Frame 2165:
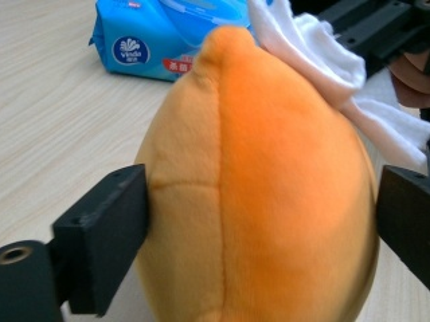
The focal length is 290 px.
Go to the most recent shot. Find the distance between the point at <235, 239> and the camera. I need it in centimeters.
about 7.5 centimetres
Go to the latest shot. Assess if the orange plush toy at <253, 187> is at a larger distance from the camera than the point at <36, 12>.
no
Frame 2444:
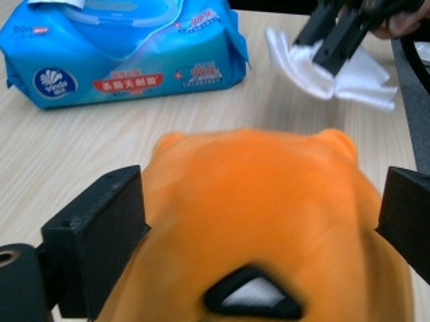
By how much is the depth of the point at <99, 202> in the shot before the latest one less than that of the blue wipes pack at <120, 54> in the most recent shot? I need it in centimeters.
17.6 centimetres
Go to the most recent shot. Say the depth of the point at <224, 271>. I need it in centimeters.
about 8.9 centimetres
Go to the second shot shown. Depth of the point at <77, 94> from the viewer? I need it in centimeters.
about 27.0 centimetres
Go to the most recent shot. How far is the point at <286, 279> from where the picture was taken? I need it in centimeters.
about 8.6 centimetres
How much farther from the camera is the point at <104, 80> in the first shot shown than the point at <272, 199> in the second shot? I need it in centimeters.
20.9 centimetres
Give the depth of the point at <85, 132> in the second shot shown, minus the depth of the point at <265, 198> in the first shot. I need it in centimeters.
19.4 centimetres
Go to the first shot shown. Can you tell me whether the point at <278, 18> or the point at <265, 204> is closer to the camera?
the point at <265, 204>
